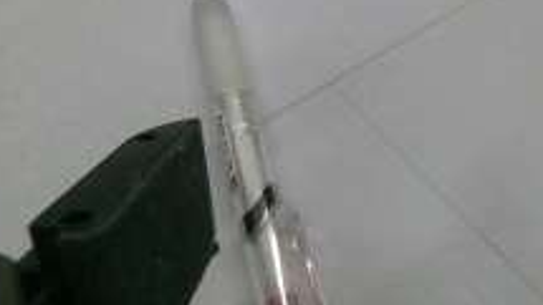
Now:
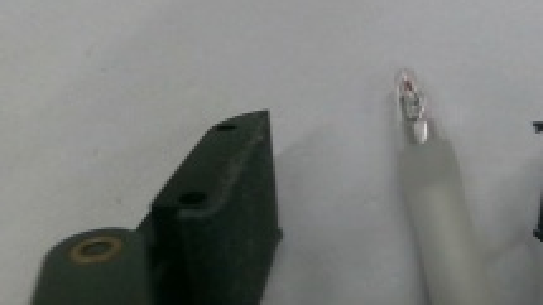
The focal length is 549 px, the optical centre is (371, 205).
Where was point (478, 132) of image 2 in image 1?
[253, 10]
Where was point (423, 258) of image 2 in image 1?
[206, 67]
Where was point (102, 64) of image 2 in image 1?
out of view
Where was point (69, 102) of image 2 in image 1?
out of view
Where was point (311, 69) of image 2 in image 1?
out of view
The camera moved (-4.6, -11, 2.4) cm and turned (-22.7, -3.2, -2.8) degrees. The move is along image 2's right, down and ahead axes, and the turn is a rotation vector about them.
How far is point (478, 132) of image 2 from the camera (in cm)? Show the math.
Same point in image 1: (253, 10)
Lens distortion: small
With the camera's turn undone = (253, 10) rotated by (22.7, 3.2, 2.8) degrees = (276, -296)
Parallax in y = -296 − 132 = -428 px
Pixels from centre = -296 − 205 = -501 px
Depth = (focal length × move down − pixels from centre × move ahead) / parallax = (549 × (-11) − (-501) × 2.4) / (-428) = (-6039 − (-1202.4)) / (-428) = -4836.6 / (-428) = 11.3 cm
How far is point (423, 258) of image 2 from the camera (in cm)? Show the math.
Same point in image 1: (206, 67)
Lens distortion: small
With the camera's turn undone = (206, 67) rotated by (22.7, 3.2, 2.8) degrees = (222, -210)
Parallax in y = -210 − 258 = -468 px
Pixels from centre = -210 − 205 = -415 px
Depth = (focal length × move down − pixels from centre × move ahead) / parallax = (549 × (-11) − (-415) × 2.4) / (-468) = (-6039 − (-996)) / (-468) = -5043 / (-468) = 10.8 cm
